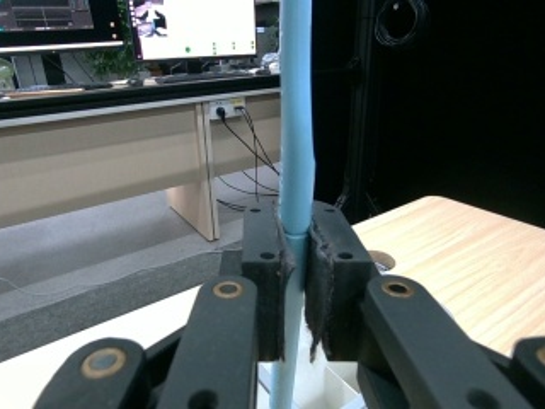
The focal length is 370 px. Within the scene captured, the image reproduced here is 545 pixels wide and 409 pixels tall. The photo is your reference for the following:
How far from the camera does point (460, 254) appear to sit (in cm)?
47.2

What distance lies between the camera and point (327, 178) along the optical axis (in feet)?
5.061

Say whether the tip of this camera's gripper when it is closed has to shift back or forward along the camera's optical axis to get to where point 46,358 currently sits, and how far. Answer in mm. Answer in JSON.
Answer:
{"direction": "forward", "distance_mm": 216}

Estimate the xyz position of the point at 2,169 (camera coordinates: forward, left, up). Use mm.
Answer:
(1194, 900, 116)

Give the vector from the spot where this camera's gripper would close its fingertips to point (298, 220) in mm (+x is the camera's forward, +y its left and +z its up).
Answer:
(-21, -1, 3)

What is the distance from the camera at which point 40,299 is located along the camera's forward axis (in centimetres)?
141.5

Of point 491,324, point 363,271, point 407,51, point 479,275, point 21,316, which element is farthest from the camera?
point 21,316

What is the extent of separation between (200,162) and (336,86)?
25.66 inches

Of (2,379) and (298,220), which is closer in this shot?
(298,220)

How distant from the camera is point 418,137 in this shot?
4.181ft

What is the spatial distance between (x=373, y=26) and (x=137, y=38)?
0.995m

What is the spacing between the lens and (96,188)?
1.392m

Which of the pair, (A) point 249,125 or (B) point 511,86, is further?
(A) point 249,125

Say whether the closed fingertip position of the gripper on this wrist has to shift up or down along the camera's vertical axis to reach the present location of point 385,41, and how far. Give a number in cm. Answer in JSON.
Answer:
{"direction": "up", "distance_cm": 54.6}

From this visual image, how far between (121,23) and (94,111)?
100.5cm

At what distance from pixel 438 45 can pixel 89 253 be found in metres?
1.655

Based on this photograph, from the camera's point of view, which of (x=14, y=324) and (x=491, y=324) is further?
(x=14, y=324)

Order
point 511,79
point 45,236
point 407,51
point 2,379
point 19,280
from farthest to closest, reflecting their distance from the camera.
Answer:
1. point 45,236
2. point 19,280
3. point 407,51
4. point 511,79
5. point 2,379

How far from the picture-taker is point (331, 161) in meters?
1.511

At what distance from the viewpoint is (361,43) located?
1.311m

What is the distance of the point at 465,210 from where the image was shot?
1.918 ft

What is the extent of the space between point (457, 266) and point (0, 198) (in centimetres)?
139.1

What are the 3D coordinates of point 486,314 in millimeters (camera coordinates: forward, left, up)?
(371, -211, -109)

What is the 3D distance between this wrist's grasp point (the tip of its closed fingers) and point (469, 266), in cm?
40.9

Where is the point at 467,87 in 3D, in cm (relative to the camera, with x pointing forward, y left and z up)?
(109.4, -56.9, 34.1)

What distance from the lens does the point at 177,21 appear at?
64.76 inches

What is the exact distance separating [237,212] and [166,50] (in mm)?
894
